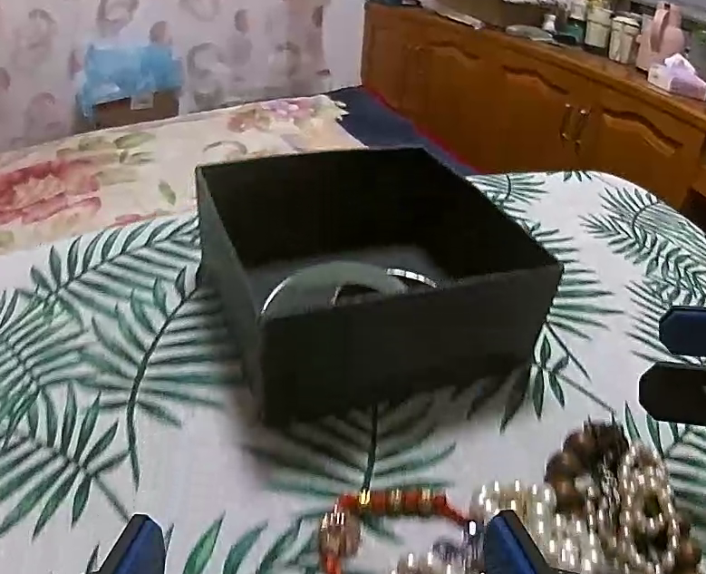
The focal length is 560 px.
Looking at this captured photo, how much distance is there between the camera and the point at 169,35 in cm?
185.6

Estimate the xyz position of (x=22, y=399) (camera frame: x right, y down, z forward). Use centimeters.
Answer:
(-14.2, 4.4, 20.6)

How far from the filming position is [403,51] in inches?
80.34

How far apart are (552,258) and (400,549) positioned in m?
0.130

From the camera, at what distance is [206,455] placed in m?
0.194

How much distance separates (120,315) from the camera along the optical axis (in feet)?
0.841

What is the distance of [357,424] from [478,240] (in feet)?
0.370

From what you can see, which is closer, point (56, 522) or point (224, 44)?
point (56, 522)

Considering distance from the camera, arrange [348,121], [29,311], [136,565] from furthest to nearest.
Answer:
1. [348,121]
2. [29,311]
3. [136,565]

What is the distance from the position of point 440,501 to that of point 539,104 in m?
1.584

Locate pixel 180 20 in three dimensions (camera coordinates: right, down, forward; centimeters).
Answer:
(-61.4, -101.5, 184.4)

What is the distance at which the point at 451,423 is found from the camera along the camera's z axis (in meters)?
0.219

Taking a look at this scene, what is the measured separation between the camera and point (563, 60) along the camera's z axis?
1432 mm

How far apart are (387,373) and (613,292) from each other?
0.180 meters

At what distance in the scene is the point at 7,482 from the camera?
0.564ft

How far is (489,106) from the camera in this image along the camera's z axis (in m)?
1.715

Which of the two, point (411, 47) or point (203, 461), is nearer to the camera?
point (203, 461)

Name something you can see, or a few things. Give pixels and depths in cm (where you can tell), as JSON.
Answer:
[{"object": "pale green bangle", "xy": [318, 293]}, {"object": "floral bedspread", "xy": [37, 189], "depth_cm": 100.5}, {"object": "black open box", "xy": [372, 279]}, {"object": "brown wooden bead string", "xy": [564, 466]}, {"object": "red bead bracelet", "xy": [382, 542]}, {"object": "wooden cabinet", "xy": [554, 98], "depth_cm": 148.8}]
